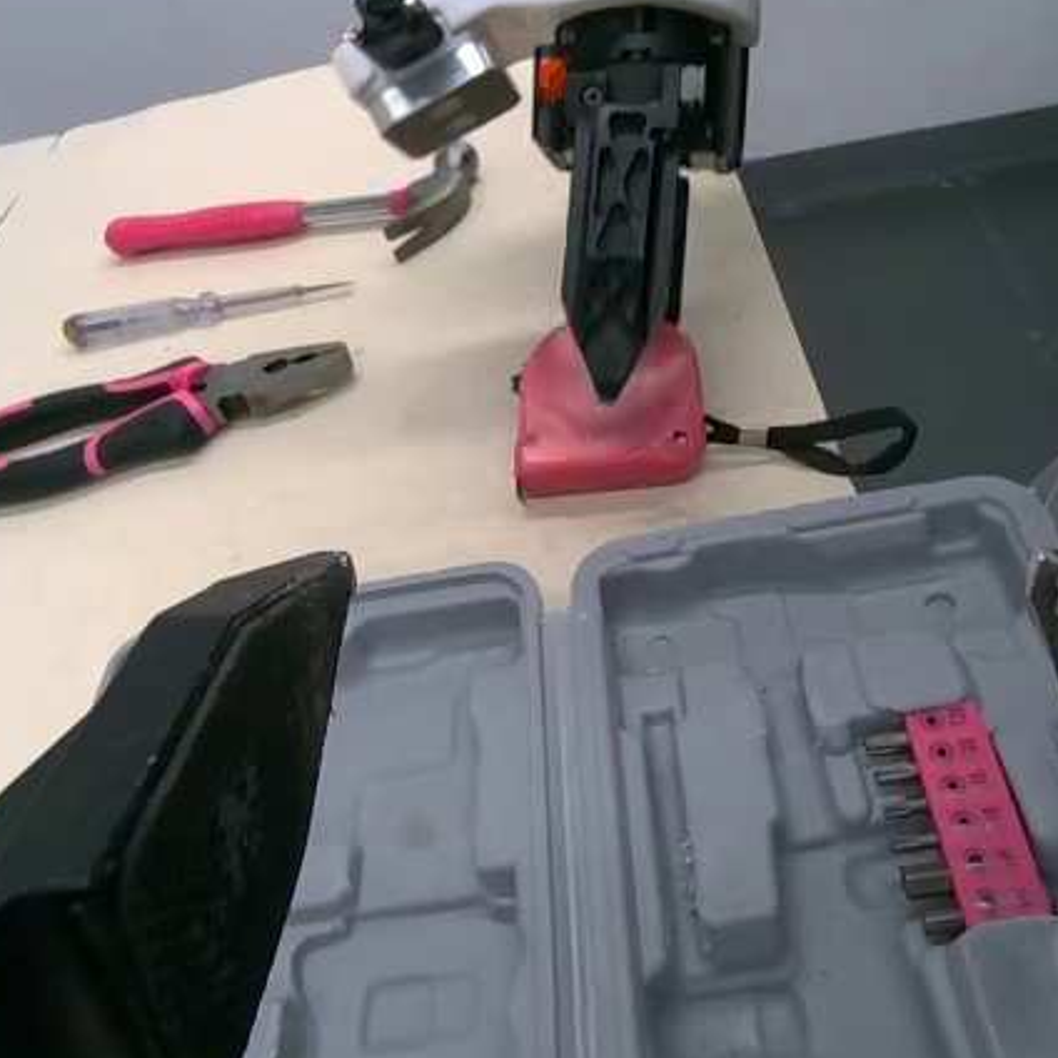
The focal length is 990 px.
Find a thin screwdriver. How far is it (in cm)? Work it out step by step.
Pixel: (111, 325)
Edge pixels: (66, 334), (348, 284)
Apparent size = sqrt((348 - 66)^2 + (334 - 284)^2) = 286 px
Actual size ≈ 12.6 cm
Depth = focal length * actual size / apparent size = 990 * 12.6 / 286 = 43.6 cm
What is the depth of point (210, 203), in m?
0.500
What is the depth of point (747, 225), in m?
0.379
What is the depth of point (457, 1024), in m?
0.192
